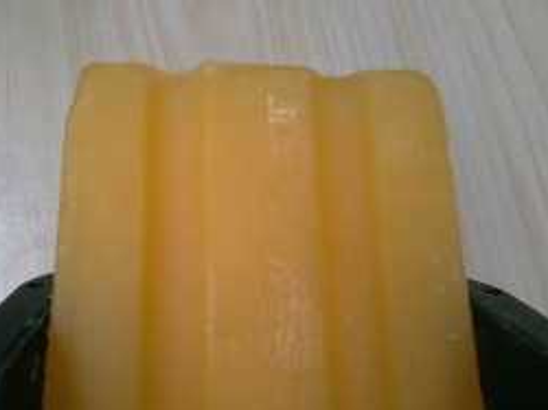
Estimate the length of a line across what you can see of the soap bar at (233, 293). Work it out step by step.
Actual size ≈ 6.8 cm
Edge pixels: (56, 293), (466, 295)
Size in the image = √((466 - 56)² + (295 - 293)²) = 410 px
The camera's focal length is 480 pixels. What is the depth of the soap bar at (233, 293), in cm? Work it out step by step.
Depth = focal length · actual size / size in the image = 480 · 6.8 / 410 = 8.0 cm
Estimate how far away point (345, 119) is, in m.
0.086
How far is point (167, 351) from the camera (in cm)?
7.6
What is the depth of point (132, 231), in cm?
7.9
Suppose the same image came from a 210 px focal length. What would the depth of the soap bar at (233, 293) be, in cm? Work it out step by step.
Depth = focal length · actual size / size in the image = 210 · 6.8 / 410 = 3.5 cm
